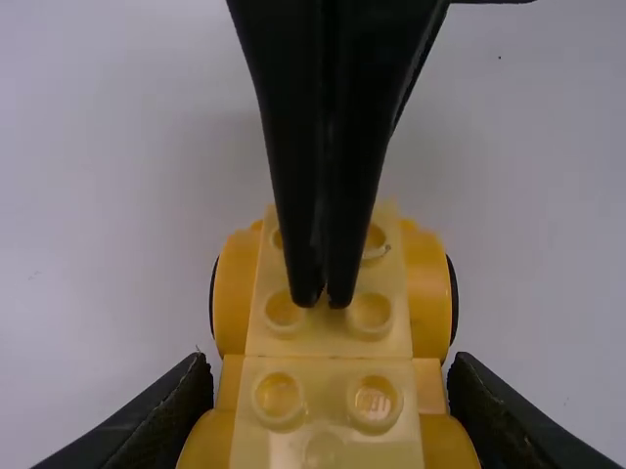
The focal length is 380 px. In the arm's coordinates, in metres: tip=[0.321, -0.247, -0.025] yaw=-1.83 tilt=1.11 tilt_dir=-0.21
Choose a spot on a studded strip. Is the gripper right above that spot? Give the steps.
Studded strip: pixel (328, 342)
Where the gripper would land: (323, 376)
Error right in the picture ≈ 0.004 m
Error up in the picture ≈ -0.004 m
Picture right, in the arm's axes = (cos(yaw), sin(yaw)) = (cos(-1.83), sin(-1.83)) = (-0.256, -0.967)
Picture up, in the arm's axes = (-sin(yaw), cos(yaw)) = (0.967, -0.256)
Move = error right × picture right + error up × picture up = 0.004 × (-0.256, -0.967) + (-0.004) × (0.967, -0.256) = (-0.005, -0.003) m
New position = tip + move = (0.321, -0.247) + (-0.005, -0.003) = (0.316, -0.250) m
Distance to move = √((-0.005)² + (-0.003)²) = 0.006 m
Lined up (within 0.02 m)? 0.006 < 0.02, so yes
